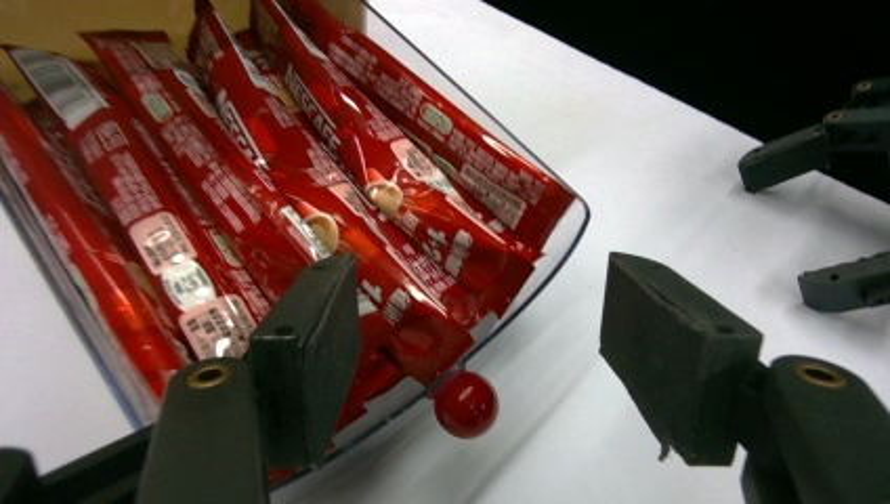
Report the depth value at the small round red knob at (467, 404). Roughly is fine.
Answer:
Around 12 cm
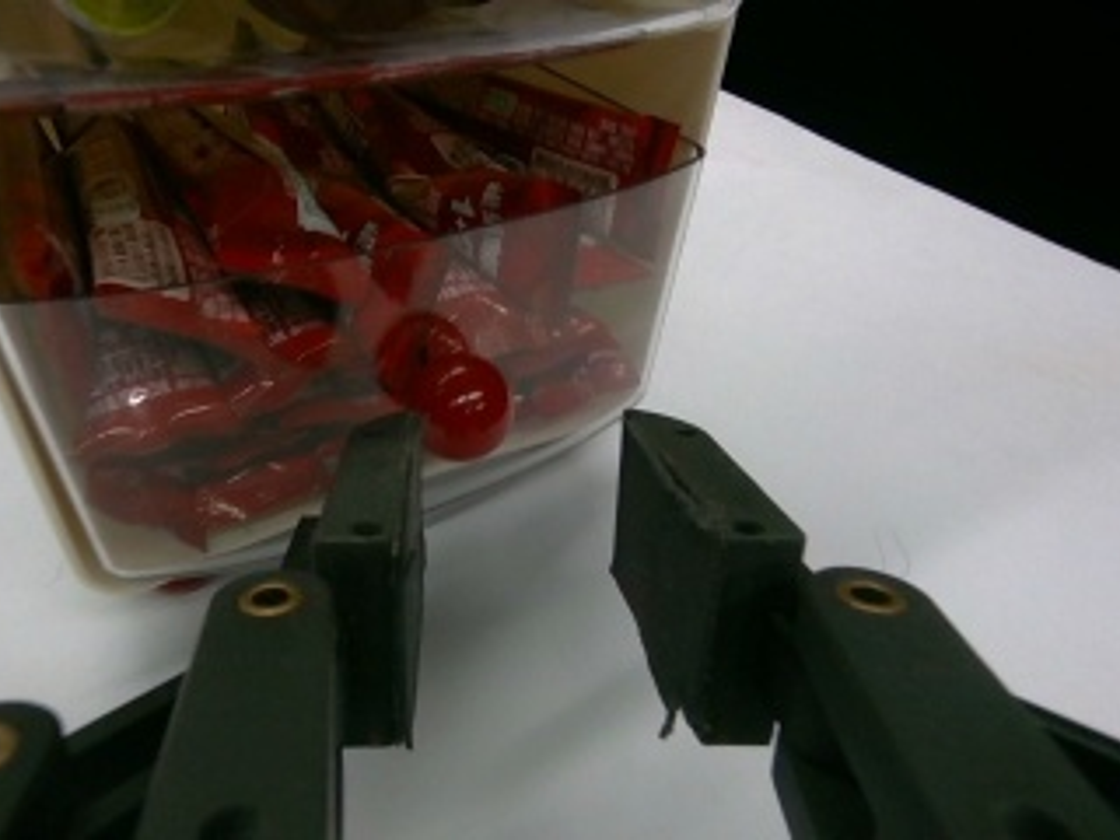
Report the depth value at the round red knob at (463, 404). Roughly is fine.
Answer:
Around 10 cm
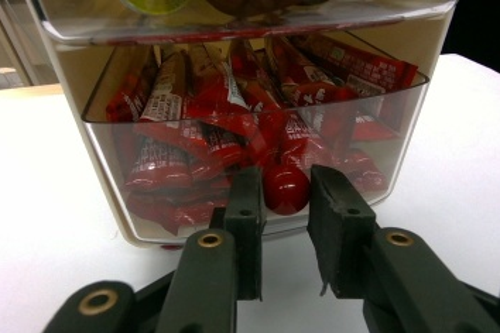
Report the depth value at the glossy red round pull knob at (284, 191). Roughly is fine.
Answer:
Around 9 cm
